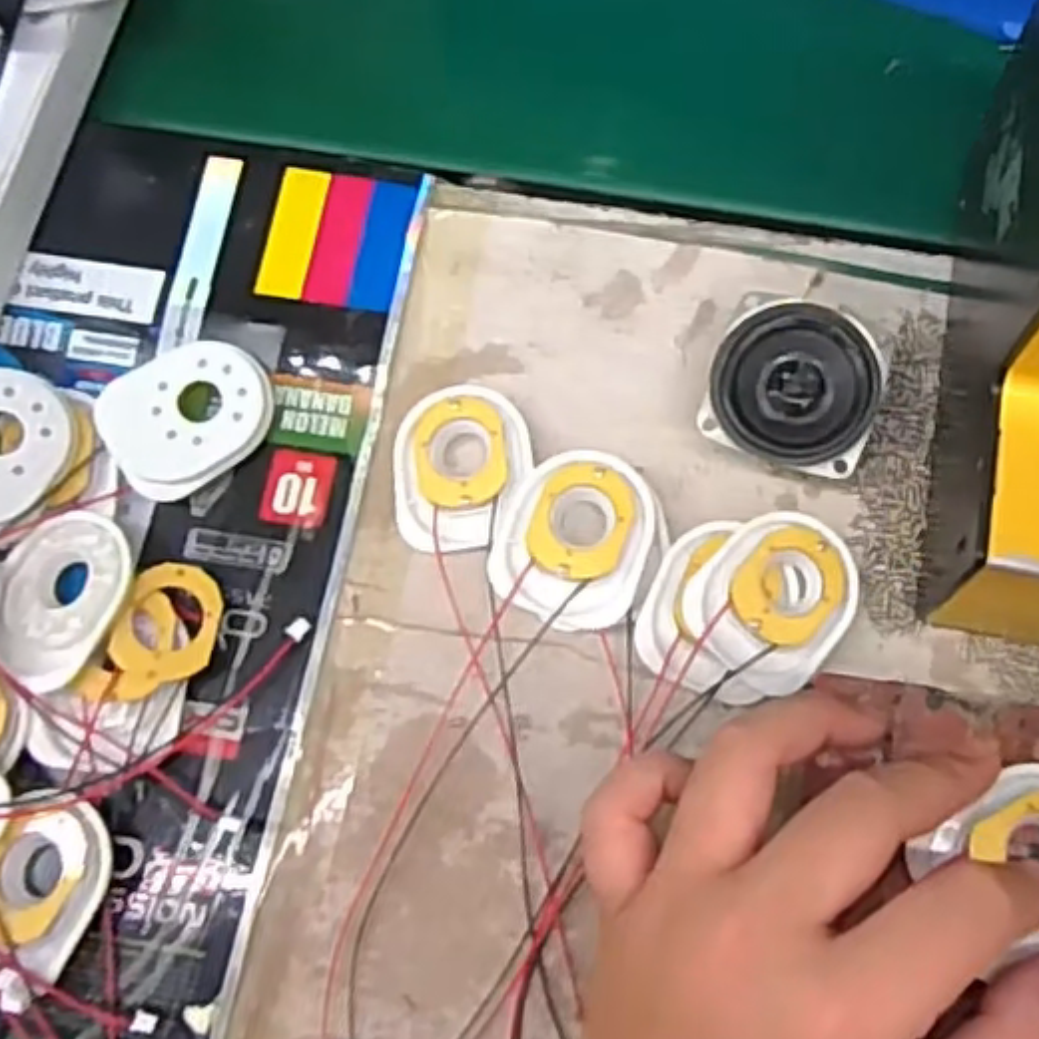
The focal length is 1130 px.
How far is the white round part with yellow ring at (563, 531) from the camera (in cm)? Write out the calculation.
Edge pixels: (573, 451), (572, 633)
True size ≈ 6.1 cm
Size in the image = √((573 − 572)² + (633 − 451)²) = 182 px
Distance from the camera = focal length × true size ÷ size in the image = 1130 × 6.1 ÷ 182 = 37.9 cm
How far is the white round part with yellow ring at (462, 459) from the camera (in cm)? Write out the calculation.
Edge pixels: (462, 383), (462, 553)
True size ≈ 5.9 cm
Size in the image = 553 − 383 = 170 px
Distance from the camera = focal length × true size ÷ size in the image = 1130 × 5.9 ÷ 170 = 39.2 cm
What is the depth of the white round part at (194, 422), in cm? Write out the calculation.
Edge pixels: (111, 465), (268, 374)
True size ≈ 6.4 cm
Size in the image = √((268 − 111)² + (465 − 374)²) = 181 px
Distance from the camera = focal length × true size ÷ size in the image = 1130 × 6.4 ÷ 181 = 40.0 cm
